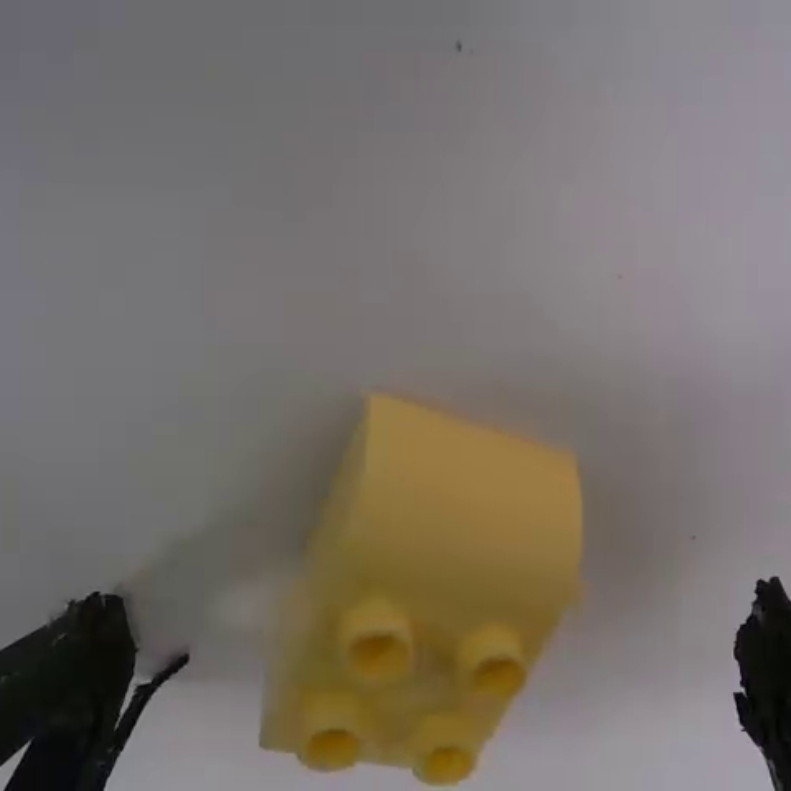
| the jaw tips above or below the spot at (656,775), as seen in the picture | above |
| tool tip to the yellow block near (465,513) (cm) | 2.7 |
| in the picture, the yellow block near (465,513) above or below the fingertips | above |
